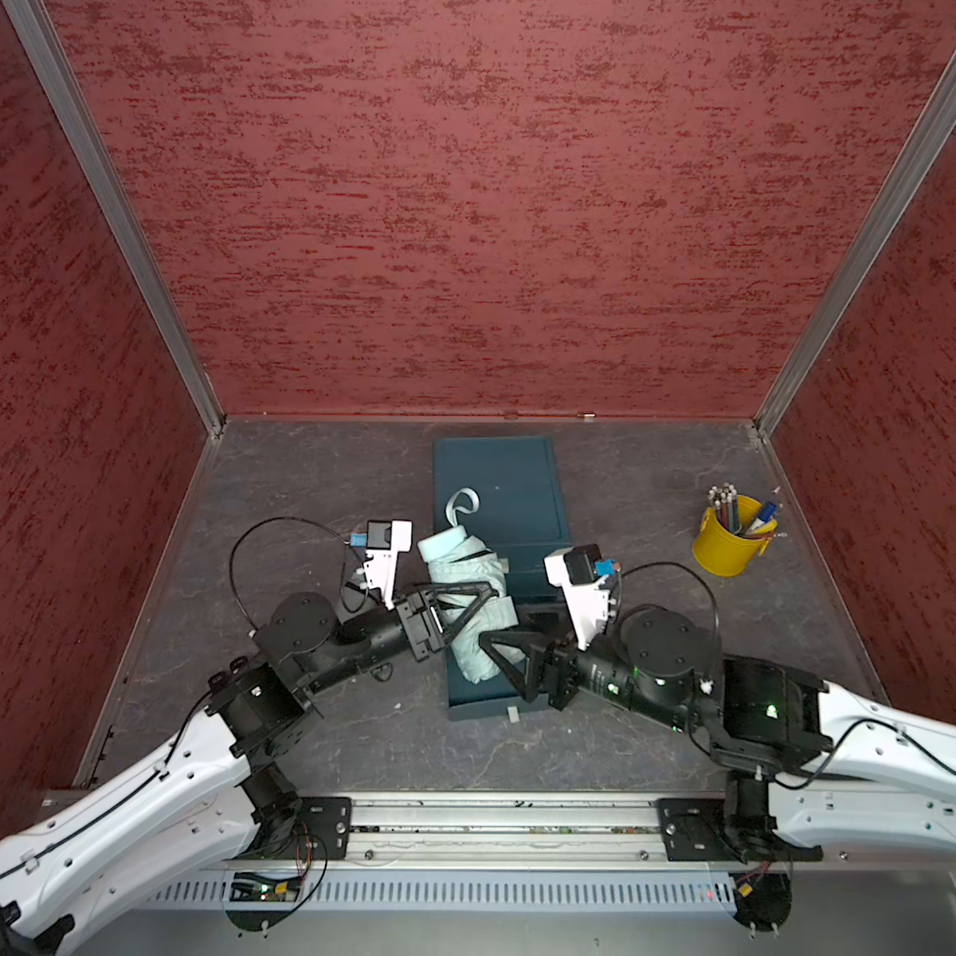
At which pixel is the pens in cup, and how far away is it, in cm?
(725, 497), 89.4 cm
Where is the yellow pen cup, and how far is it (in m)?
(748, 508), 0.977 m
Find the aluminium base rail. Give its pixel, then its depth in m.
(306, 829), 0.749 m
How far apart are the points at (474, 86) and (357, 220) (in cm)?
26.4
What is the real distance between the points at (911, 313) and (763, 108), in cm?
38.0
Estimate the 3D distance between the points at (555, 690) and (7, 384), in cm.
73.5
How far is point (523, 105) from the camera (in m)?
0.79
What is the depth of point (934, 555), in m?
0.83
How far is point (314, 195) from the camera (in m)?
0.89
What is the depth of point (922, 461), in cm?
84.9
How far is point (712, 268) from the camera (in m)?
1.00
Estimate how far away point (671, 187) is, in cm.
88.4
